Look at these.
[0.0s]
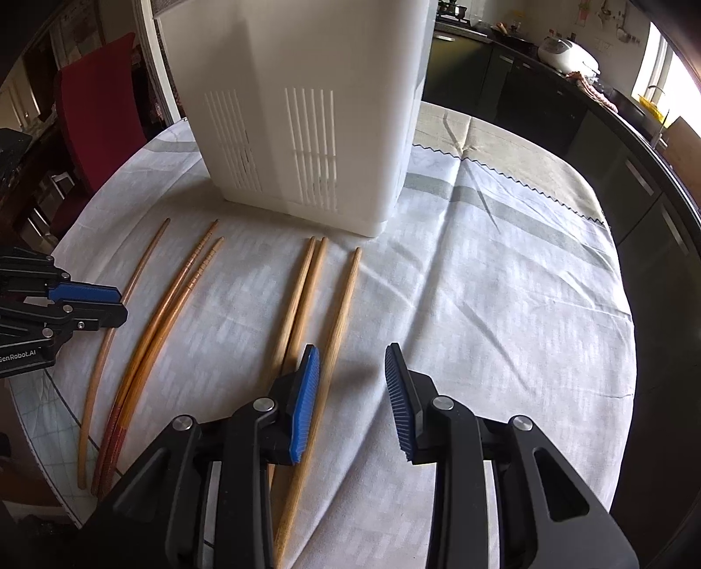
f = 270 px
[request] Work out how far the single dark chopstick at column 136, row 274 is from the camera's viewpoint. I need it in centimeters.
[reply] 15.8
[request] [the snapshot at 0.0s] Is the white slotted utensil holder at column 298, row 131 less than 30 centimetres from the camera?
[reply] Yes.
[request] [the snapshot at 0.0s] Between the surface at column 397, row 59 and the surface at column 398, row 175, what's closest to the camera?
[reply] surface at column 397, row 59
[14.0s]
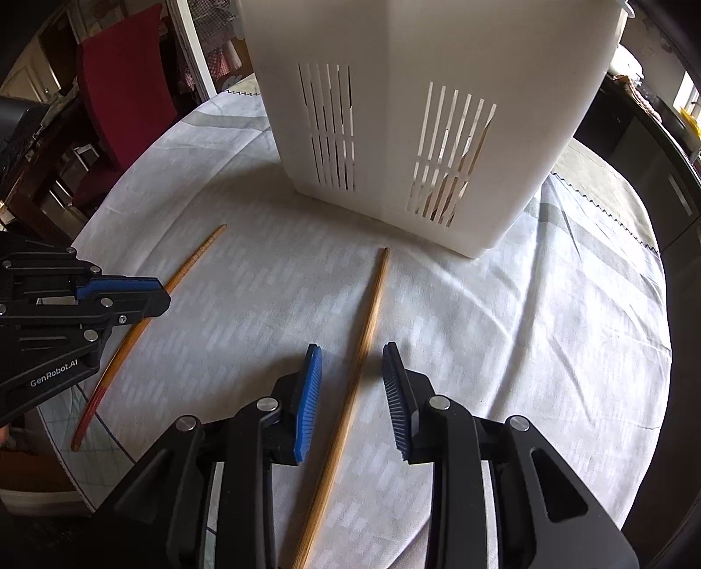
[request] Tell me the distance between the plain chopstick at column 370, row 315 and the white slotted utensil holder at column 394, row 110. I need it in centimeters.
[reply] 9.6
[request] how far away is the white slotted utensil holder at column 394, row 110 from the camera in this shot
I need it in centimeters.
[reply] 8.5
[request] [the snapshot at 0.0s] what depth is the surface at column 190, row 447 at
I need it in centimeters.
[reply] 5.7
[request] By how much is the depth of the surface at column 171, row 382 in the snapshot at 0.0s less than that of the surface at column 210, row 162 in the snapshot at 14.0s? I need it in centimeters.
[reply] 7.3
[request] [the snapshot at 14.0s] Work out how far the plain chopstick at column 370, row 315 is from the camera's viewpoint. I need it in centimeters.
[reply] 13.5
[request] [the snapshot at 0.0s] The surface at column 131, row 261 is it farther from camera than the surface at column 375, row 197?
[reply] Yes.
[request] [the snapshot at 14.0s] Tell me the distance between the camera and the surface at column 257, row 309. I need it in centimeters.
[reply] 14.2
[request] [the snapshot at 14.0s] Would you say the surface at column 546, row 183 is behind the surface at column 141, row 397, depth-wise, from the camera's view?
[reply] Yes.
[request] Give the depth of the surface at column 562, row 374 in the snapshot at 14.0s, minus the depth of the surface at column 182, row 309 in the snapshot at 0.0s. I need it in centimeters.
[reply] -3.0
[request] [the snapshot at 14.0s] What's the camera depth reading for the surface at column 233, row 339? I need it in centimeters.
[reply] 13.6
